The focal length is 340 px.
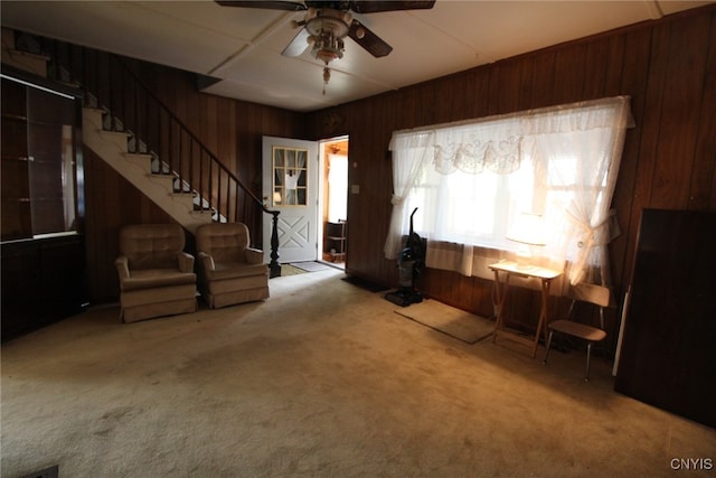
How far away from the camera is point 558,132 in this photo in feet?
9.89

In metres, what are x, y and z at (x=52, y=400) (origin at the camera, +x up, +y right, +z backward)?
(-1.00, -1.91, -2.14)

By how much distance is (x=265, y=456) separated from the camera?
1.75 metres

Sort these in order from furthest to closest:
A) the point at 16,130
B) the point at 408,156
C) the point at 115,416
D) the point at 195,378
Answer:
the point at 408,156 > the point at 16,130 > the point at 195,378 > the point at 115,416

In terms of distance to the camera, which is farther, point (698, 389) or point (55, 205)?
point (55, 205)

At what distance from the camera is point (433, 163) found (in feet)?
13.4

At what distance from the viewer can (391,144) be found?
4547 millimetres

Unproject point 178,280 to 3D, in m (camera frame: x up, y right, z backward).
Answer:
(-0.43, -1.86, -3.56)

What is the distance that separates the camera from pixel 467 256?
12.4 feet

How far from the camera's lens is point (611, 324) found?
286 cm

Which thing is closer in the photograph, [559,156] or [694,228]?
[694,228]

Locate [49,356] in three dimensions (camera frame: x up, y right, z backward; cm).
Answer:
(-91, -240, -268)

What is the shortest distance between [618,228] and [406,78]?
2.70 m

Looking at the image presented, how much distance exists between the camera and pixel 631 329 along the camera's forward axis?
2.36m

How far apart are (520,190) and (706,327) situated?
1.67m

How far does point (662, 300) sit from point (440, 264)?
2107 millimetres

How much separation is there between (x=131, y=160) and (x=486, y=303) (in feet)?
14.1

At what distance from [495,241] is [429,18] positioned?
214 centimetres

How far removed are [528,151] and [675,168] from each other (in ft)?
3.47

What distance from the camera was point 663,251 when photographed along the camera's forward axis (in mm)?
2240

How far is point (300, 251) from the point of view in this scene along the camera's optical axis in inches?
246

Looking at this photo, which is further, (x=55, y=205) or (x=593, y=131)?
(x=55, y=205)

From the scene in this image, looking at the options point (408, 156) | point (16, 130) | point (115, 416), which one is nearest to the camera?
point (115, 416)
